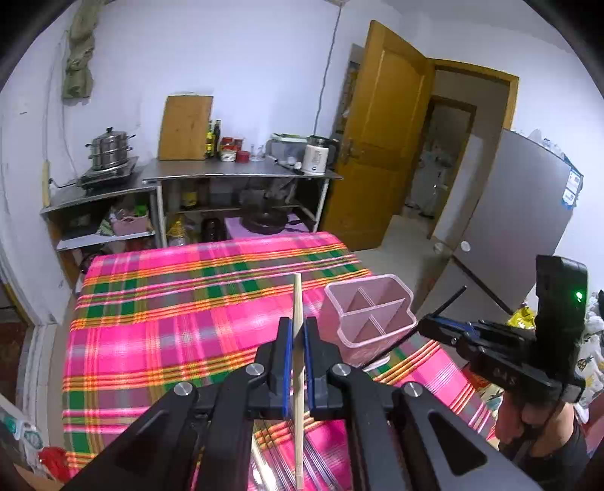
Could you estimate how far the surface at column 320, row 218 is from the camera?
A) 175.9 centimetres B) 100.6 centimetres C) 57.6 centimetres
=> A
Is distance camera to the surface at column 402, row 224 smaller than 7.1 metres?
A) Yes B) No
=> A
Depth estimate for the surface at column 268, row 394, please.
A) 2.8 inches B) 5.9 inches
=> A
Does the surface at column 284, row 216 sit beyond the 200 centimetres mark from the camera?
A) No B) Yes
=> A
